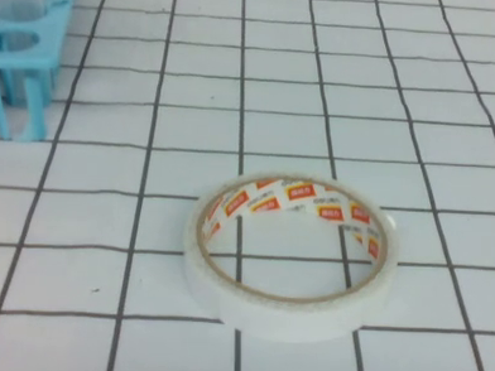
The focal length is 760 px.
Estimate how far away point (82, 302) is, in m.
0.337
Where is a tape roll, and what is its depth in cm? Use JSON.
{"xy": [253, 311], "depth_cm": 32.2}
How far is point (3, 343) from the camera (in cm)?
31.7
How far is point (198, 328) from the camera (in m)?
0.331
